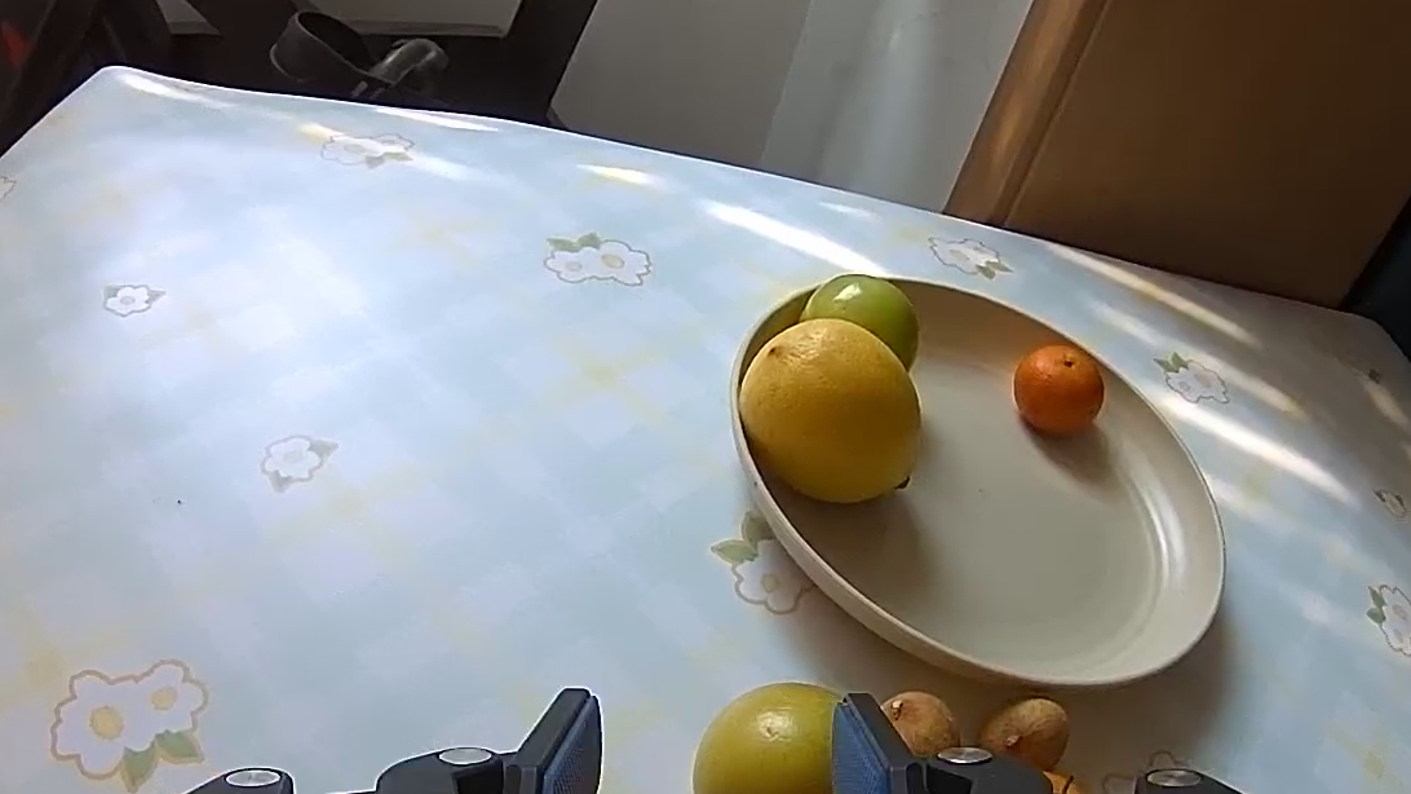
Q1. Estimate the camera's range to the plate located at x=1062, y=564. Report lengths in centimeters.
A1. roughly 33.9cm

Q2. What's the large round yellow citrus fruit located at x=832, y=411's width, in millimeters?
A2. roughly 56mm

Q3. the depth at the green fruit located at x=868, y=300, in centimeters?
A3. roughly 34.6cm

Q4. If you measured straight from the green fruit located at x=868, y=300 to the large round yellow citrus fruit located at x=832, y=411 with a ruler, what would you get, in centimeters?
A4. roughly 6.9cm

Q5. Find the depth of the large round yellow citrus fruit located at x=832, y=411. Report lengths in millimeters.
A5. roughly 297mm

